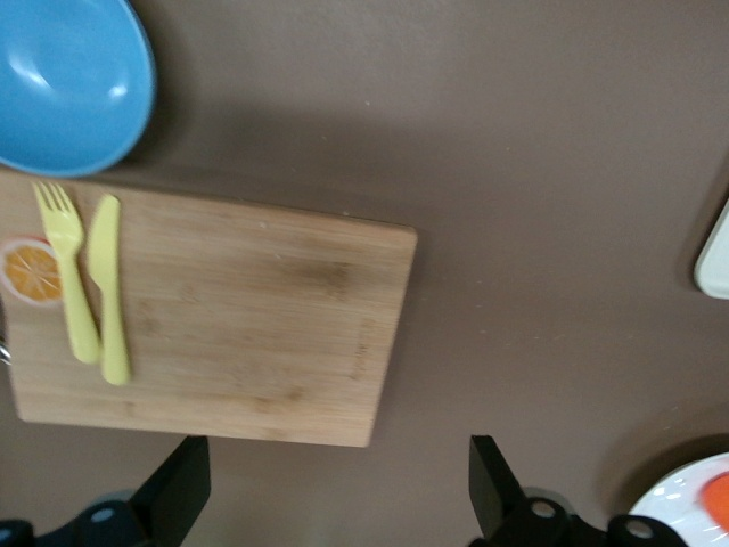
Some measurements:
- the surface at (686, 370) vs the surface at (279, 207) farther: the surface at (686, 370)
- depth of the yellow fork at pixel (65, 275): 34 cm
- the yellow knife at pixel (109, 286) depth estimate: 35 cm
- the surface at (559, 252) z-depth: 39 cm
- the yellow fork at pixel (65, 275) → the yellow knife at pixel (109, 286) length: 3 cm
